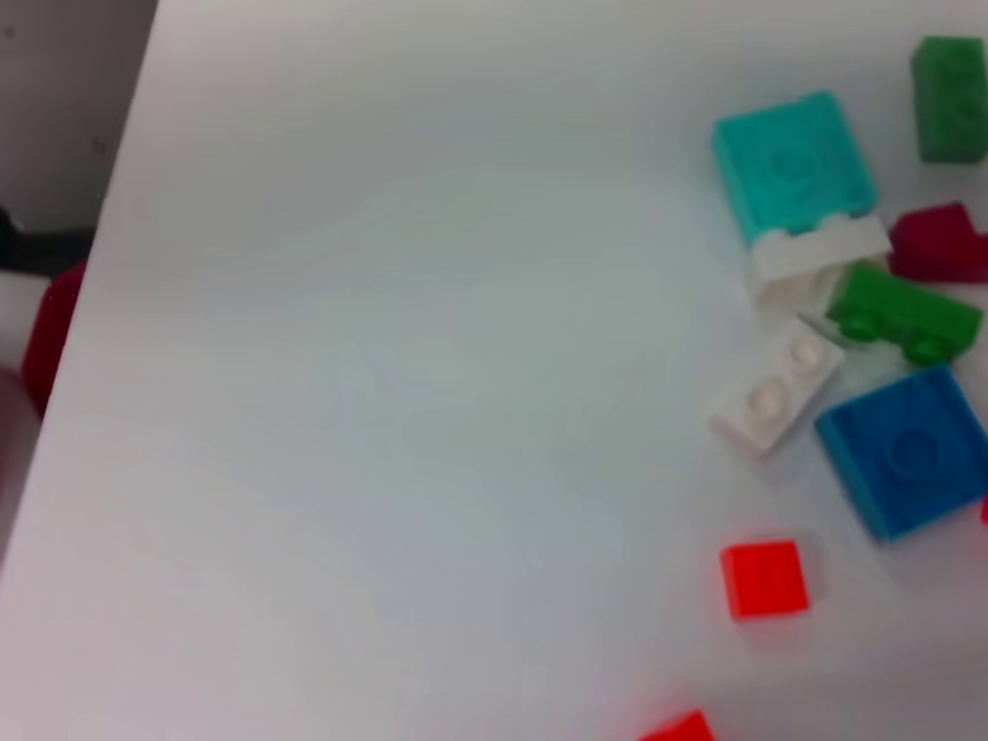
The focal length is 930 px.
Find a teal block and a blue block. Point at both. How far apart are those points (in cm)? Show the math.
Teal block: pixel (792, 162), depth ≈ 23.9 cm
Blue block: pixel (906, 451), depth ≈ 21.8 cm
Gap across the image ≈ 7.4 cm
Depth gap = 23.9 - 21.8 = 2.1 cm
Distance = √(gap across the image² + depth gap²) = √(7.4² + 2.1²) = 7.7 cm
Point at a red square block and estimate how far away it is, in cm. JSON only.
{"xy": [766, 578], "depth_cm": 21.2}
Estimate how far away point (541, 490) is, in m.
0.227
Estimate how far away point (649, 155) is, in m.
0.253
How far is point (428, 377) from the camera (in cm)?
23.6
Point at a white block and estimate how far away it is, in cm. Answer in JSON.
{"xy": [777, 395], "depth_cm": 22.2}
